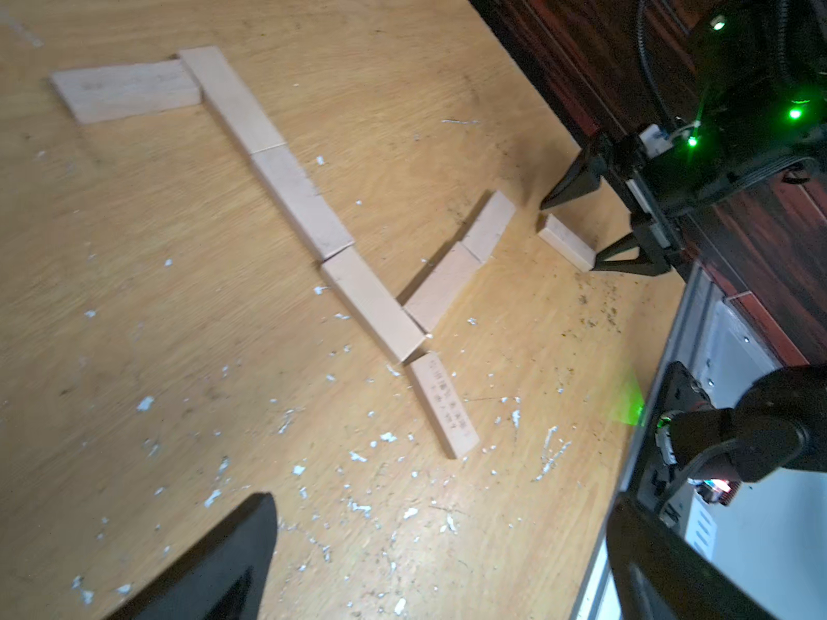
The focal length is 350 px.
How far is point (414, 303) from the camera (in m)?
0.281
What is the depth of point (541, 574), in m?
0.272
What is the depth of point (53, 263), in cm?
19.4
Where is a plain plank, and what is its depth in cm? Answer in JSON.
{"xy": [227, 93], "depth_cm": 26.1}
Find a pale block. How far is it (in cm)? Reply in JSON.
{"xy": [372, 304], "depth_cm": 26.3}
